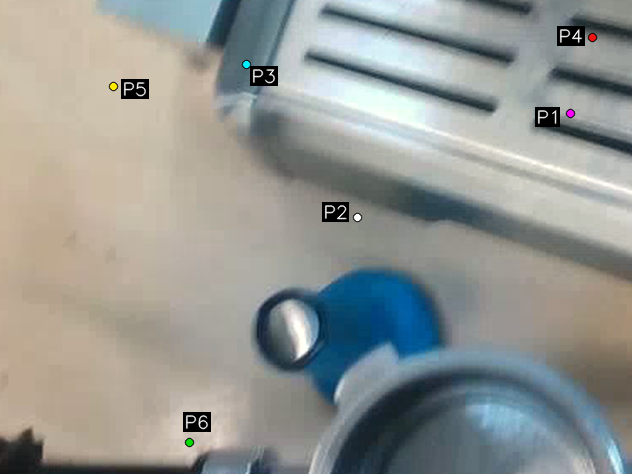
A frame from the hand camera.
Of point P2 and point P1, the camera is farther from point P2.
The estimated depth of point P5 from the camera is 43cm.
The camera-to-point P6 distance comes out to 39cm.
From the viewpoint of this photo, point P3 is 33cm away.
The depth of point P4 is 28cm.
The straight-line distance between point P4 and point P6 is 21cm.
